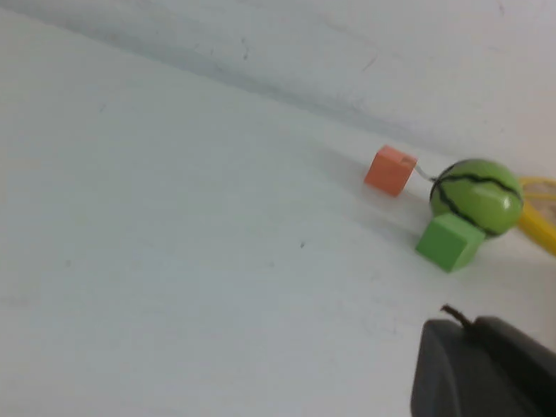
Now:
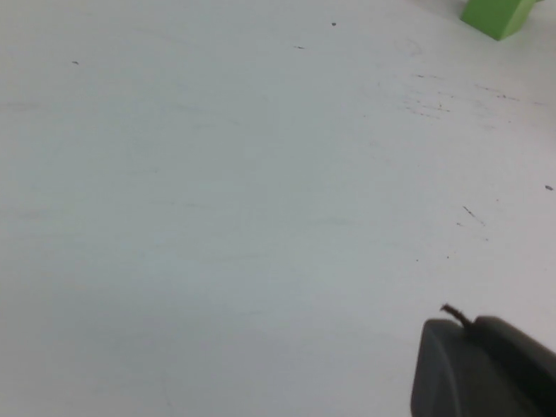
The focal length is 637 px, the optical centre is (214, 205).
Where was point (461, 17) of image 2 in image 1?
[416, 248]
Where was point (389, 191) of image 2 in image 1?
[345, 414]
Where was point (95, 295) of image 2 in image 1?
out of view
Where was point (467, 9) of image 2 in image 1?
[421, 242]
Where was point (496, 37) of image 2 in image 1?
[447, 269]
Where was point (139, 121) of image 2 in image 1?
[120, 323]
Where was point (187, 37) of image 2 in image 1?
[171, 246]
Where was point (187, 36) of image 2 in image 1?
[171, 245]
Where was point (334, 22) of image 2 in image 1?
[303, 243]
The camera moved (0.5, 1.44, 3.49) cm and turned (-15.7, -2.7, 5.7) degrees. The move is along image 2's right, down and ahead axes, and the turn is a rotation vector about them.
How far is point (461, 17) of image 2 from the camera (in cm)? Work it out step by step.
Match in image 1: (416, 248)
Lens distortion: small
Without the rotation = (416, 248) rotated by (15.7, 2.7, -5.7) degrees = (450, 48)
Shift in y = 48 - 17 = 31 px
Pixels from centre = 48 - 205 = -157 px
Depth = (focal length * move down - pixels from centre * move ahead) / shift = (637 * 1.44 - (-157) * 3.49) / 31 = (917.28 - (-547.93)) / 31 = 1465.21 / 31 = 47.3 cm
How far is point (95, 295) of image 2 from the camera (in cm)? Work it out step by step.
Match in image 1: out of view, so can't triangulate
Estimated depth ~ 24.3 cm
